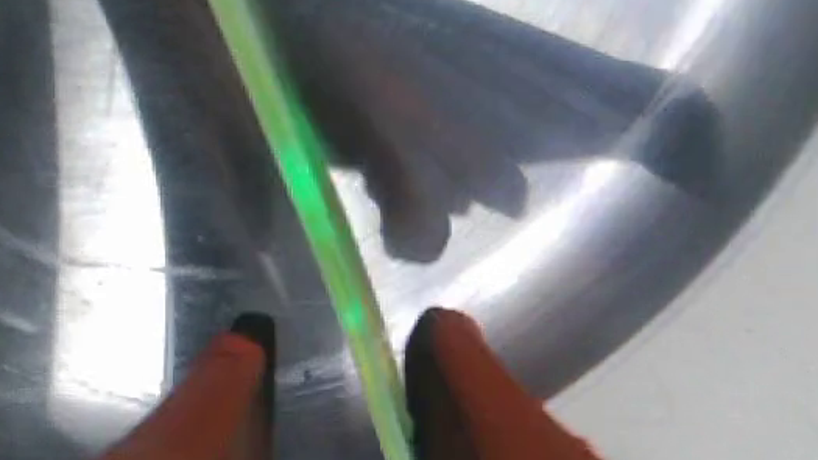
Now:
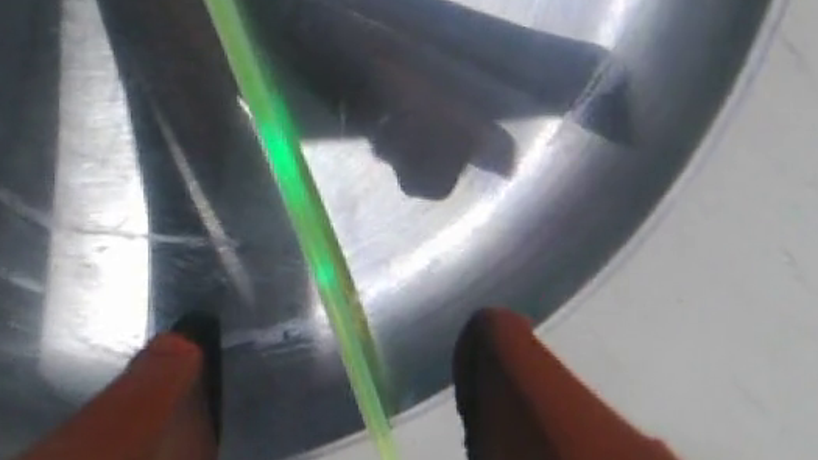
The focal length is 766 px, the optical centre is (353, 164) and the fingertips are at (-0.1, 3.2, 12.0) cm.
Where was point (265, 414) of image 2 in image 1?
out of view
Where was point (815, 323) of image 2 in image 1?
out of view
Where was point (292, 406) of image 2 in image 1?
[315, 452]
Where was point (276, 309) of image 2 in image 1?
[297, 346]
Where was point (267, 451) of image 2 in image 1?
out of view
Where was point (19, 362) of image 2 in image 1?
[14, 409]
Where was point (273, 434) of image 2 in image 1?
out of view
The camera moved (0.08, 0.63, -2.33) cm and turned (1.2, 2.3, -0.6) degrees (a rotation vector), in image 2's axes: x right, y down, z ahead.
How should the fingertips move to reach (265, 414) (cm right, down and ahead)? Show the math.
In image 1: out of view, so can't triangulate
Depth by eye ≈ 17.8 cm
Right of the camera = (x − centre x) × depth / focal length = (265 − 353) × 17.8 / 766 = -2.0 cm
Down from the camera = (y − centre y) × depth / focal length = (414 − 164) × 17.8 / 766 = 5.8 cm
Offset = (right, down, depth) − fingertips = (-2.0, 5.8, 17.8) − (-0.1, 3.2, 12.0) = (-1.9, 2.6, 5.8) cm
Between the fingers? no
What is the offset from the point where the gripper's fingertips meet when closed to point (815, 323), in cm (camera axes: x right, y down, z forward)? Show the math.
In image 1: out of view, so can't triangulate
Depth by eye ≈ 19.3 cm
Right of the camera = (x − centre x) × depth / focal length = (815 − 353) × 19.3 / 766 = 11.6 cm
Down from the camera = (y − centre y) × depth / focal length = (323 − 164) × 19.3 / 766 = 4.0 cm
Offset = (right, down, depth) − fingertips = (11.6, 4.0, 19.3) − (-0.1, 3.2, 12.0) = (11.7, 0.8, 7.3) cm
Between the fingers? no
